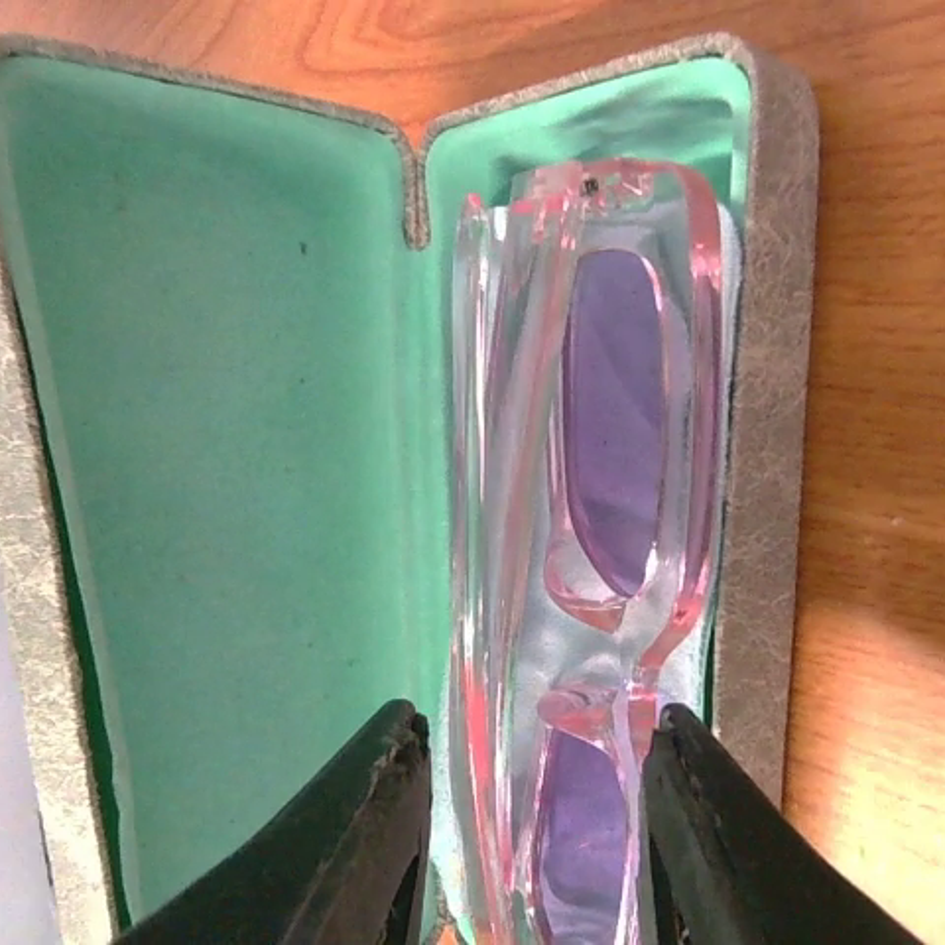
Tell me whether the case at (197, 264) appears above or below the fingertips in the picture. above
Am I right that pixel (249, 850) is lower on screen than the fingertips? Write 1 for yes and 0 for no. 1
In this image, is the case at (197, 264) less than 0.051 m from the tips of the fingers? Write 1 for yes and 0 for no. 0
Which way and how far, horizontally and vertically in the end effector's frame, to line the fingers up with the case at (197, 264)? left by 0.052 m and up by 0.047 m
